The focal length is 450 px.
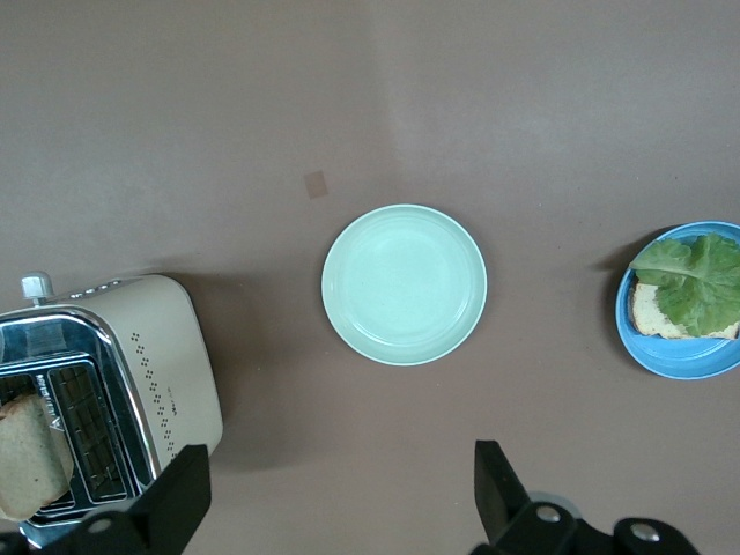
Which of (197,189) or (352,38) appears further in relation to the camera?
(197,189)

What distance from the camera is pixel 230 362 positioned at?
1.939 ft

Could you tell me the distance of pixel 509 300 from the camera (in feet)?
1.863

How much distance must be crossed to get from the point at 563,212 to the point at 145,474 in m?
0.538

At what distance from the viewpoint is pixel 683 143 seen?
20.72 inches

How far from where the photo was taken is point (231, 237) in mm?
558

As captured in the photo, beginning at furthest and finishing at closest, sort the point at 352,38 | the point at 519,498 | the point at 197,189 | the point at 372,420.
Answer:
the point at 372,420 > the point at 197,189 > the point at 352,38 > the point at 519,498

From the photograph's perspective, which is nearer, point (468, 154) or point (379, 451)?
point (468, 154)

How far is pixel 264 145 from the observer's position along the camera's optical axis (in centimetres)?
53.5

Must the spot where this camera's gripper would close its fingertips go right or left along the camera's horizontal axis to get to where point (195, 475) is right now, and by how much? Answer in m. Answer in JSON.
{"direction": "left", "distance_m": 0.045}

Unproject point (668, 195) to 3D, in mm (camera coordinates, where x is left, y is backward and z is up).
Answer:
(-358, -539, 105)

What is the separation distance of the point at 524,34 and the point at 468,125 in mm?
116

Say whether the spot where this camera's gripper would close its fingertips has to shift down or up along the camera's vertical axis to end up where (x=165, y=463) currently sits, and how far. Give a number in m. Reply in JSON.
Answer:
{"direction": "down", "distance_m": 0.118}

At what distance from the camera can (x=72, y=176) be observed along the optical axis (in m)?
0.546

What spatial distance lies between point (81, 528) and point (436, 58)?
536 millimetres

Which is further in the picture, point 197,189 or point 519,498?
point 197,189

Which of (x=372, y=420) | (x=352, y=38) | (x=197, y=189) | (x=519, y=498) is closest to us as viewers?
(x=519, y=498)

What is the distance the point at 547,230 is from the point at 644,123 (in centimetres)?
16.5

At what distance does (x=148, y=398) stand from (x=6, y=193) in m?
0.348

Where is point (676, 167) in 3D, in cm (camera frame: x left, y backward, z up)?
(-36.3, -53.2, 13.8)

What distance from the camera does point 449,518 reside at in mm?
632

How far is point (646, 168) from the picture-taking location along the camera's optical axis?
0.533m

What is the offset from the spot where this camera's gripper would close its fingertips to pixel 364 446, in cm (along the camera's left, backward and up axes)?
(0.2, -44.8, -16.3)

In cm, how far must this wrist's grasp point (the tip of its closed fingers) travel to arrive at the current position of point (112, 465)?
38.1

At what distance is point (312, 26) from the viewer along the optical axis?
508 millimetres

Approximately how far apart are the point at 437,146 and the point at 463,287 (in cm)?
17.3

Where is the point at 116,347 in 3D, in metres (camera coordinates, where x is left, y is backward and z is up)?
(0.233, -0.403, -0.059)
